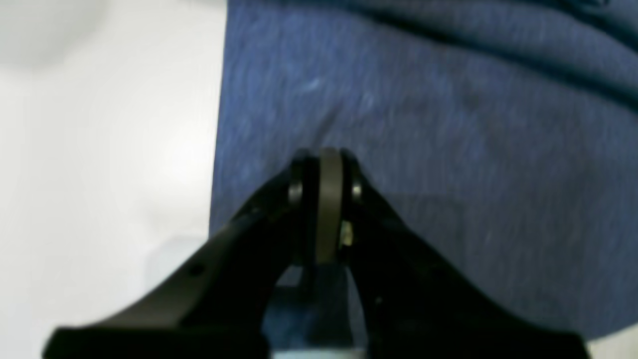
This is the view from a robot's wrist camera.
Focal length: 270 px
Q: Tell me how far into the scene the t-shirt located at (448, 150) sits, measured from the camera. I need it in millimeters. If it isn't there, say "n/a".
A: 147mm
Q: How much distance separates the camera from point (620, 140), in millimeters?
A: 151mm
